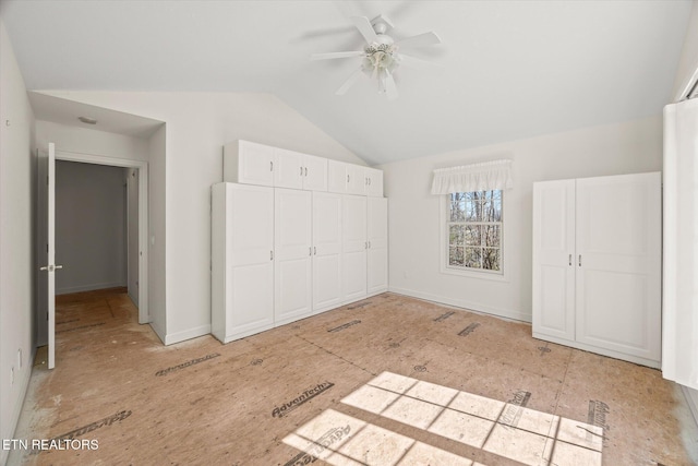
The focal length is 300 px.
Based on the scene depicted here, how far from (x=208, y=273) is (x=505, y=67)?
3.92 metres

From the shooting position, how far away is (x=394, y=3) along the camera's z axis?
233cm

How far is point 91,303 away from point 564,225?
22.5 ft

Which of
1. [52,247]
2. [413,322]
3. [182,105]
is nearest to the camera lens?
[52,247]

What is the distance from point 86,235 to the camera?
589cm

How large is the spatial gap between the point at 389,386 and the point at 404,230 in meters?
3.23

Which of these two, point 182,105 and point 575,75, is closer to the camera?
point 575,75

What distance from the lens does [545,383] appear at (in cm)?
253

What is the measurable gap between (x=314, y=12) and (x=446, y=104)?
1.92m

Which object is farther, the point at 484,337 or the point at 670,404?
the point at 484,337

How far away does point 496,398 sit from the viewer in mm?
2316

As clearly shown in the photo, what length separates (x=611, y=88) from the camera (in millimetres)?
2910

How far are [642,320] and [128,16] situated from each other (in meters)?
4.93

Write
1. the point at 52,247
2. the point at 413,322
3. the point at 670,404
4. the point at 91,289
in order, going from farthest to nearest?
the point at 91,289, the point at 413,322, the point at 52,247, the point at 670,404

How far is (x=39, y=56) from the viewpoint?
2.19 meters

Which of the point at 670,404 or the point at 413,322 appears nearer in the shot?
the point at 670,404

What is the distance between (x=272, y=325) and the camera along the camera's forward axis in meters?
3.73

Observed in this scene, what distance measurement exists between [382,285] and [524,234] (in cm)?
247

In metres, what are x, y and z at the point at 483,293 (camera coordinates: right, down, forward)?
(1.99, 0.88, 4.39)

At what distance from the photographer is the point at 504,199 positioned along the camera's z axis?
13.7 ft

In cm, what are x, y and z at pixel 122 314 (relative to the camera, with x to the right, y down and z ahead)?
(-328, 119, 432)

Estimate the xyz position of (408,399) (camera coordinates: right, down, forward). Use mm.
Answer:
(459, 1290, 2301)

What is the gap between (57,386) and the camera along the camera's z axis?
96.8 inches
